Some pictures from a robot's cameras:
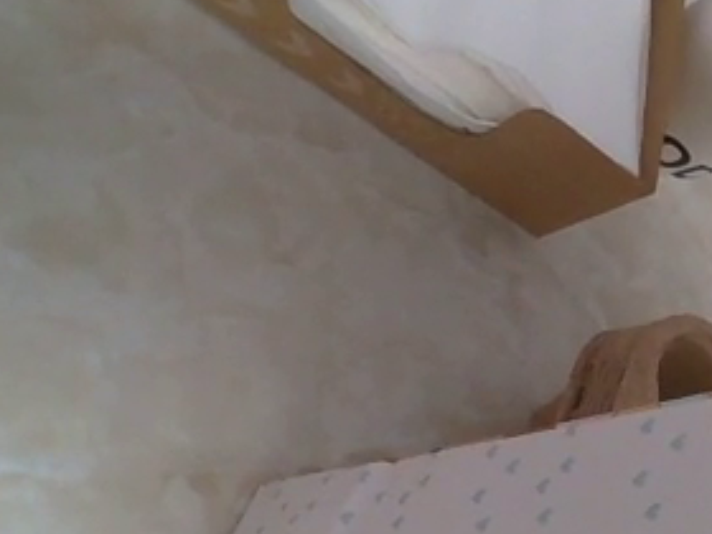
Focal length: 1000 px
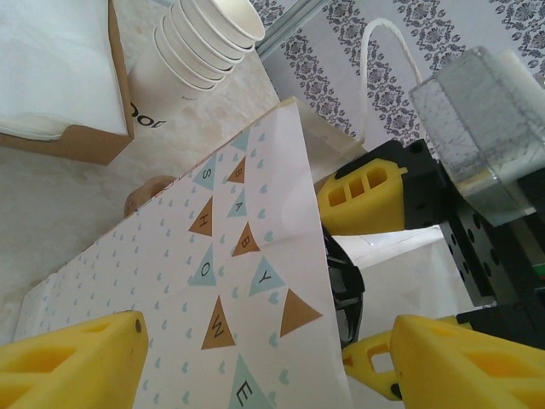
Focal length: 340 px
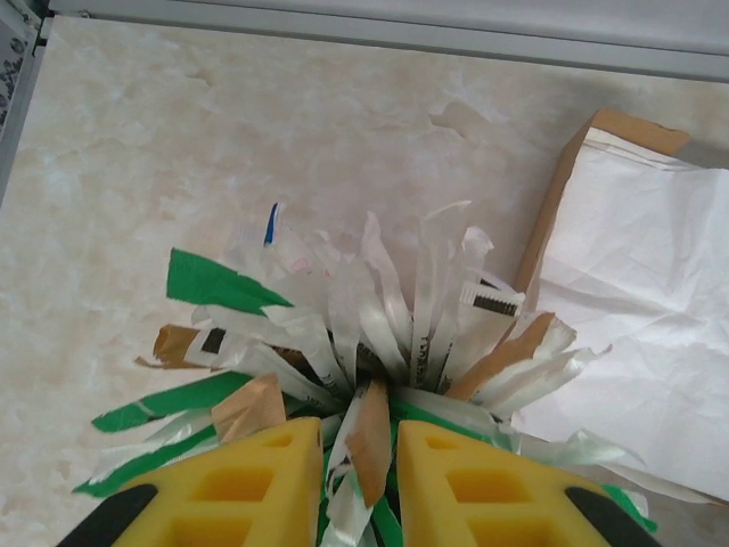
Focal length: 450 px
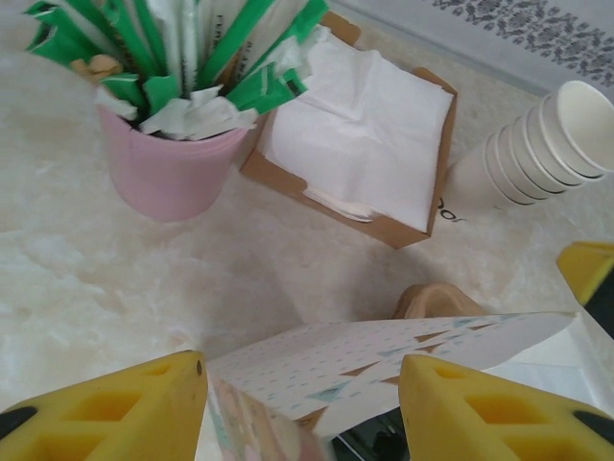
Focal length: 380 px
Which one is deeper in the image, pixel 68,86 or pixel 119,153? pixel 68,86
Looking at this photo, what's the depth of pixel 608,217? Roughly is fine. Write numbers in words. sixty-two centimetres
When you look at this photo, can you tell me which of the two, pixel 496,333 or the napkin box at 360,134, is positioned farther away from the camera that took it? the napkin box at 360,134
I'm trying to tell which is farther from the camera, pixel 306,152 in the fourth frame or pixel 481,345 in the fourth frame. pixel 306,152 in the fourth frame
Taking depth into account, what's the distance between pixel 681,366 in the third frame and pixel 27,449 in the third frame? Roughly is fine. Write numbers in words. forty-six centimetres
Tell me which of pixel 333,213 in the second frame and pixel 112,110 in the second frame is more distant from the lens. pixel 112,110 in the second frame
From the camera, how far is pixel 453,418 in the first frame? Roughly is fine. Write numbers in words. thirty-five centimetres
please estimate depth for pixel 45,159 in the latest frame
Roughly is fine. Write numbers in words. thirty-three centimetres
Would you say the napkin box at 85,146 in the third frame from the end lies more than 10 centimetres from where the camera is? yes
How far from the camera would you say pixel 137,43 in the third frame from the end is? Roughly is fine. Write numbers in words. fifty centimetres
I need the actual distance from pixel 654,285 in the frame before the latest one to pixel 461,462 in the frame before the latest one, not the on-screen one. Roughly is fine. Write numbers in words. twenty-seven centimetres
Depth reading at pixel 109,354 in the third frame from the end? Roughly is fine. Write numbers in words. seven centimetres
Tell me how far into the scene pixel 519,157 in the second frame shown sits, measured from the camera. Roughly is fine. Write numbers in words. eight centimetres
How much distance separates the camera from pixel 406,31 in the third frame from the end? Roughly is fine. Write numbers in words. seventy centimetres
